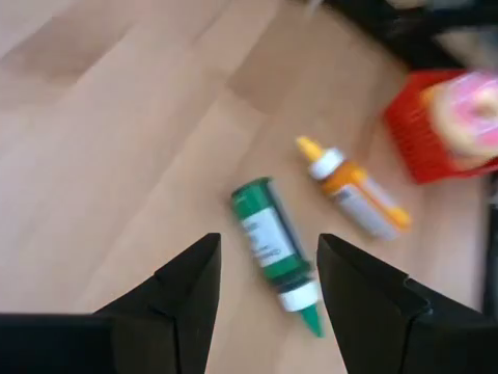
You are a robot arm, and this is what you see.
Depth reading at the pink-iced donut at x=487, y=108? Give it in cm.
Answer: 29.8cm.
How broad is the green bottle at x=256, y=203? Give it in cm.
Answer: 3.2cm.
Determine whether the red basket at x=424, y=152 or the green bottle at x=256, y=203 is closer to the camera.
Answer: The green bottle.
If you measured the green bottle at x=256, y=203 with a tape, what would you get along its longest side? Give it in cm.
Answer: 11.8cm.
